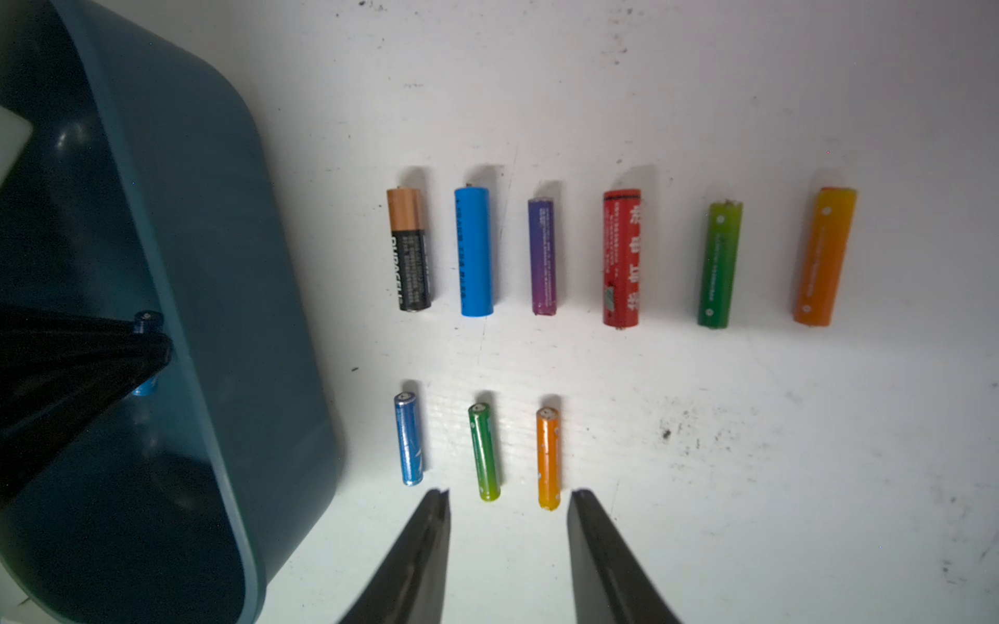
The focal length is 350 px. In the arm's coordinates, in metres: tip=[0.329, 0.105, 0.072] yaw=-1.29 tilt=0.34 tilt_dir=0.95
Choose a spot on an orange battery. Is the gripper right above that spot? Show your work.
Orange battery: pixel (837, 200)
Spot straight below the gripper: (533, 400)
Offset right in the image ≈ 0.099 m
Offset up in the image ≈ 0.080 m
Image right, in the arm's axes = (cos(yaw), sin(yaw)) = (cos(-1.29), sin(-1.29)) = (0.277, -0.961)
Image up, in the arm's axes = (-sin(yaw), cos(yaw)) = (0.961, 0.277)
Move = offset right × image right + offset up × image up = 0.099 × (0.277, -0.961) + 0.080 × (0.961, 0.277) = (0.104, -0.073) m
Target = tip + move = (0.329, 0.105) + (0.104, -0.073) = (0.433, 0.032) m
Distance to move = √(0.104² + (-0.073)²) = 0.127 m
Lined up (within 0.02 m)? 0.127 ≥ 0.02, so no
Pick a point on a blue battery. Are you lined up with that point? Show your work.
Blue battery: pixel (470, 198)
Spot straight below the gripper: (533, 400)
Offset right in the image ≈ -0.025 m
Offset up in the image ≈ 0.082 m
Image right, in the arm's axes = (cos(yaw), sin(yaw)) = (cos(-1.29), sin(-1.29)) = (0.277, -0.961)
Image up, in the arm's axes = (-sin(yaw), cos(yaw)) = (0.961, 0.277)
Move = offset right × image right + offset up × image up = -0.025 × (0.277, -0.961) + 0.082 × (0.961, 0.277) = (0.072, 0.047) m
Target = tip + move = (0.329, 0.105) + (0.072, 0.047) = (0.401, 0.152) m
Distance to move = √(0.072² + 0.047²) = 0.086 m
Lined up (within 0.02 m)? 0.086 ≥ 0.02, so no
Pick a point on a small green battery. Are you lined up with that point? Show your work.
Small green battery: pixel (726, 211)
Spot straight below the gripper: (533, 400)
Offset right in the image ≈ 0.067 m
Offset up in the image ≈ 0.076 m
Image right, in the arm's axes = (cos(yaw), sin(yaw)) = (cos(-1.29), sin(-1.29)) = (0.277, -0.961)
Image up, in the arm's axes = (-sin(yaw), cos(yaw)) = (0.961, 0.277)
Move = offset right × image right + offset up × image up = 0.067 × (0.277, -0.961) + 0.076 × (0.961, 0.277) = (0.092, -0.043) m
Target = tip + move = (0.329, 0.105) + (0.092, -0.043) = (0.421, 0.062) m
Distance to move = √(0.092² + (-0.043)²) = 0.102 m
Lined up (within 0.02 m)? 0.102 ≥ 0.02, so no
